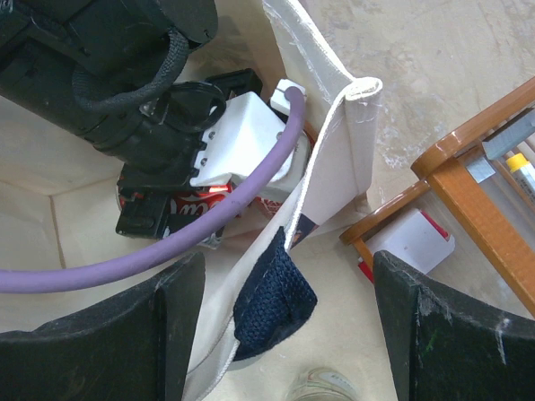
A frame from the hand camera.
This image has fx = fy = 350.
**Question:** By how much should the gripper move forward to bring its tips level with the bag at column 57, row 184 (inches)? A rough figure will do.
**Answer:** 7

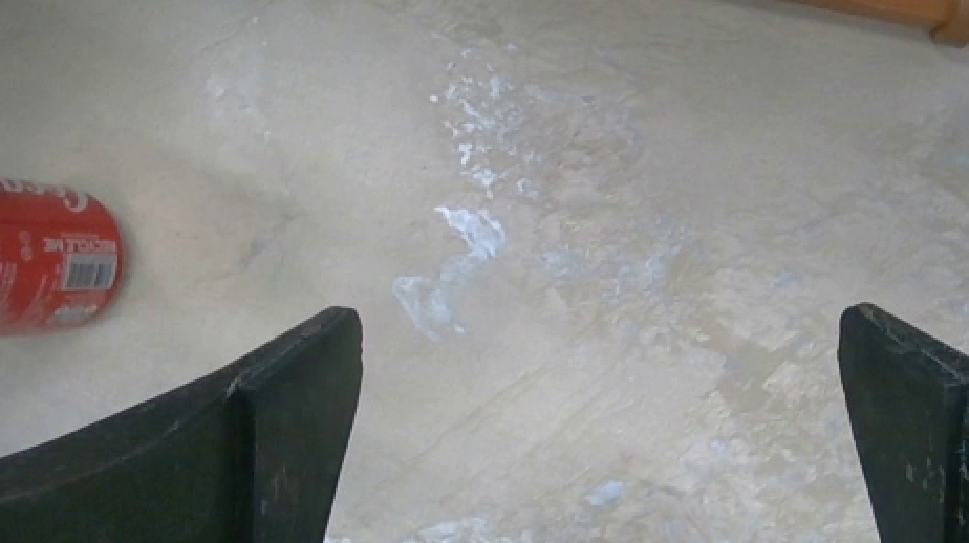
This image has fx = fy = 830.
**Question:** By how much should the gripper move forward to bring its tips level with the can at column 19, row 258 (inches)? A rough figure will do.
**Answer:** 4

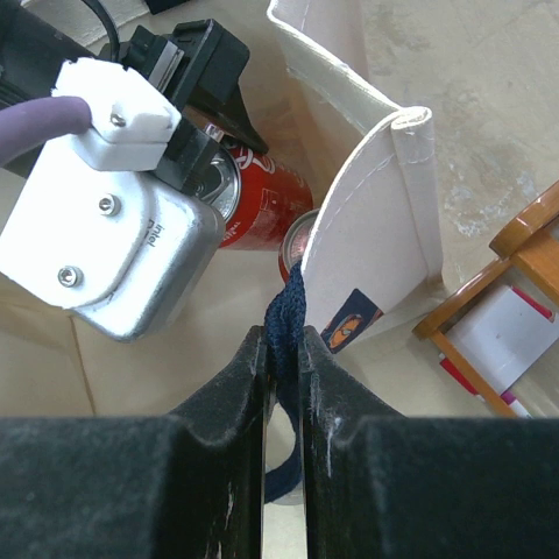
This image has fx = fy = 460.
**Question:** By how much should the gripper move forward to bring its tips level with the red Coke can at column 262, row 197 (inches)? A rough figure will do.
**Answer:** 5

